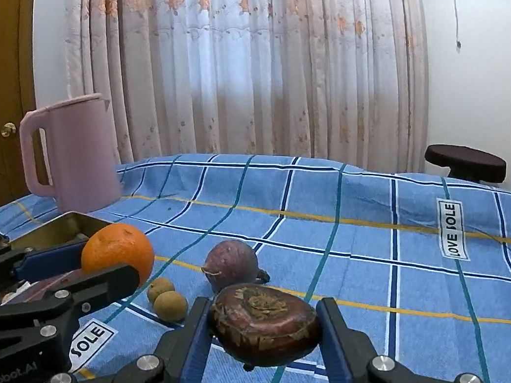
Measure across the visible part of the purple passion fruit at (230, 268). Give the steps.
Actual size ≈ 4.7 cm
Edge pixels: (208, 280), (256, 255)
Size in the image = √((256 - 208)² + (280 - 255)²) = 54 px
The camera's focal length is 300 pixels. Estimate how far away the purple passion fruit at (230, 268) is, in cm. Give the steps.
Depth = focal length × actual size / size in the image = 300 × 4.7 / 54 = 26.1 cm
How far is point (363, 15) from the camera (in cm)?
147.4
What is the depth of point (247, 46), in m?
1.183
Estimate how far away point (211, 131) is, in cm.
127.1
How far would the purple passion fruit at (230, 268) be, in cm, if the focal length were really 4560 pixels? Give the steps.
Depth = focal length × actual size / size in the image = 4560 × 4.7 / 54 = 396.9 cm
